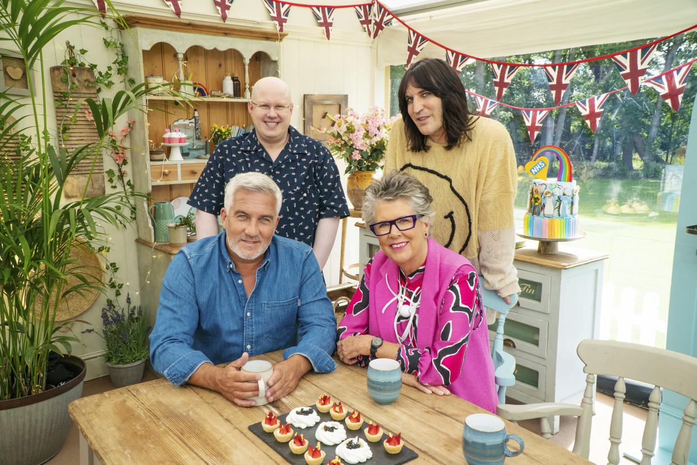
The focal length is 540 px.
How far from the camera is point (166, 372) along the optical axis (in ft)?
4.92

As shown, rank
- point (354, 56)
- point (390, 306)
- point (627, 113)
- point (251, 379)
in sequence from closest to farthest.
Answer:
point (251, 379) → point (390, 306) → point (627, 113) → point (354, 56)

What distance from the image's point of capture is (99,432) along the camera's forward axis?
1.26 meters

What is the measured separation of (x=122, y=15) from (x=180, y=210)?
125 cm

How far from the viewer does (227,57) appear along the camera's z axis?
380 centimetres

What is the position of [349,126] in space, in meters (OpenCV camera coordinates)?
(0.01, -0.68, 3.45)

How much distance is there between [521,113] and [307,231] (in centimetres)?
198

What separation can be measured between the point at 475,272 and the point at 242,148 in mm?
1150

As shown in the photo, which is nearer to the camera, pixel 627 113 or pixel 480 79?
pixel 627 113

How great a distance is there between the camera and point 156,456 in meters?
1.17

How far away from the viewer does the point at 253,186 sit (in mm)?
1679

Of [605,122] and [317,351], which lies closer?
[317,351]

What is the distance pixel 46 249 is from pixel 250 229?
112 cm

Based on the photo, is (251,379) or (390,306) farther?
(390,306)

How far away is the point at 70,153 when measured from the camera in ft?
10.8

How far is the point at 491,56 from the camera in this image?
12.0 feet

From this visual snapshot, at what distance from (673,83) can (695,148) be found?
23.5 inches

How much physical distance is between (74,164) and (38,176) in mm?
368

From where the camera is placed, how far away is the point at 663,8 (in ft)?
9.14

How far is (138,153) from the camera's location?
3.45 metres

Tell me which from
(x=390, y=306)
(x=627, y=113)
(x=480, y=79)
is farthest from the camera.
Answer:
(x=480, y=79)

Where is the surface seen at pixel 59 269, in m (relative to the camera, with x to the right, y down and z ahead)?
(-1.42, 0.18, 2.66)

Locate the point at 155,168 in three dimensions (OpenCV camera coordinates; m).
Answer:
(-1.22, -0.41, 3.40)
